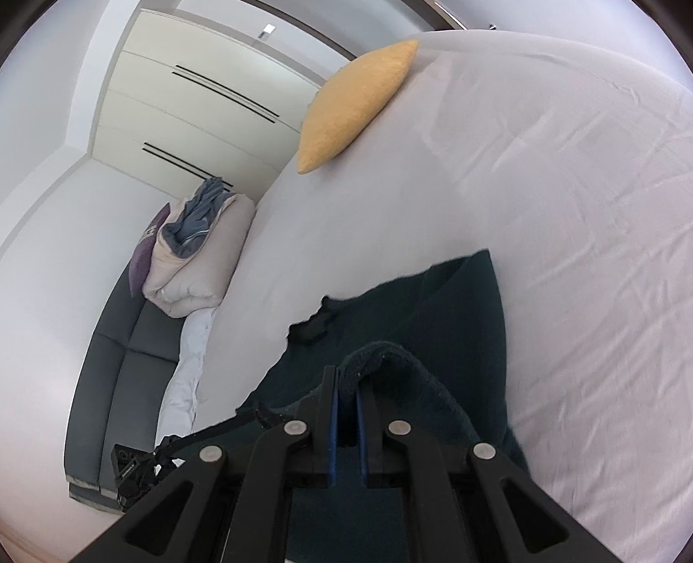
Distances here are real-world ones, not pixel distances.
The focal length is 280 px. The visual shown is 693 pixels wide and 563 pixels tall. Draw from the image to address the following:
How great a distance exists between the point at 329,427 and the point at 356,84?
718 mm

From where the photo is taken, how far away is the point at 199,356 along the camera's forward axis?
1.123m

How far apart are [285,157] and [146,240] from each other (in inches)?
58.19

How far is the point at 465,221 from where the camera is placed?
0.255 m

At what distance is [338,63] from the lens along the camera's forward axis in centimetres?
221.4

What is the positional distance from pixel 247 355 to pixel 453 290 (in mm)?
539

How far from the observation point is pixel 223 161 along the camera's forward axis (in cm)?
210.1

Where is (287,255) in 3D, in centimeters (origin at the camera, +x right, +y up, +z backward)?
(-14.2, 6.2, -66.0)

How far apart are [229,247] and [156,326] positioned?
28.90 inches

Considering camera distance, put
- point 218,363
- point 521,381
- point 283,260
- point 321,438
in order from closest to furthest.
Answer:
point 321,438 < point 521,381 < point 283,260 < point 218,363

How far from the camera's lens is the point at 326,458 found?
66mm

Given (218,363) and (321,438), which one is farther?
(218,363)

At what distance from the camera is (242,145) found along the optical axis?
6.704ft

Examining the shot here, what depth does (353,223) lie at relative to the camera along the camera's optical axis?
1.487ft

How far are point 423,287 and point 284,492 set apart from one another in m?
0.213

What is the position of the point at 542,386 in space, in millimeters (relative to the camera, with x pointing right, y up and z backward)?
(125, -64, -134)

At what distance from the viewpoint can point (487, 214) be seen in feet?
0.765

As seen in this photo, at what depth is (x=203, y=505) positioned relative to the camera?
4.1cm

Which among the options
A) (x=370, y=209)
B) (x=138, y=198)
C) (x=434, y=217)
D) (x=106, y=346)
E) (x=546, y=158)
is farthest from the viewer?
(x=138, y=198)

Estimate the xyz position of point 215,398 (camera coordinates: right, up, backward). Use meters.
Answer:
(-0.394, -0.343, -0.714)

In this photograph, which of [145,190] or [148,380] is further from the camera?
[145,190]

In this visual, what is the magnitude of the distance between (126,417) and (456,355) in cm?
161.3

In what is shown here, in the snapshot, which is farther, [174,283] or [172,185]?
[172,185]
